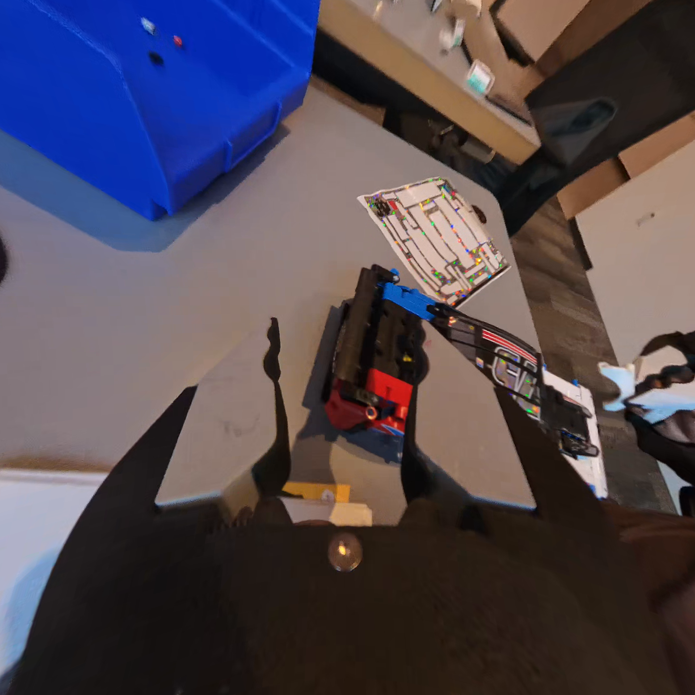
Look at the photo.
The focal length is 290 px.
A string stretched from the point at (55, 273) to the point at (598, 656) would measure 25.0 cm.
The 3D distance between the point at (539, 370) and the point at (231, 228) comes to 26.6 cm.
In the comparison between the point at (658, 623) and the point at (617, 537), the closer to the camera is the point at (617, 537).
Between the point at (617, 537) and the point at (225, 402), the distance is 9.4 cm.
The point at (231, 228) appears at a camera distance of 22.9 cm.
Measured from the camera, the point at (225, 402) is 8.5 cm away.
